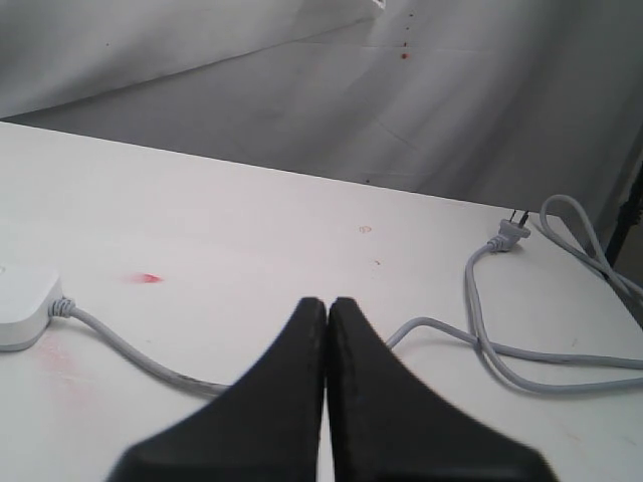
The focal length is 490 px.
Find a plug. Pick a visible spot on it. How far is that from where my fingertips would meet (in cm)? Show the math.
Where the fingertips would meet: pixel (327, 358), depth ≈ 12.0 cm
Plug: pixel (512, 231), depth ≈ 60.7 cm
Ahead = object depth − fingertip depth = 60.7 − 12.0 = 48.7 cm
Right of the fingertips ≈ 23.3 cm
Down from the fingertips ≈ -1.9 cm
Total distance = √(ahead² + right² + down²) = √(48.7² + 23.3² + (-1.9)²) = 54.0 cm
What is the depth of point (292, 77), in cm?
93.1
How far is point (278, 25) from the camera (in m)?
0.887
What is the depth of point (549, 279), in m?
0.556
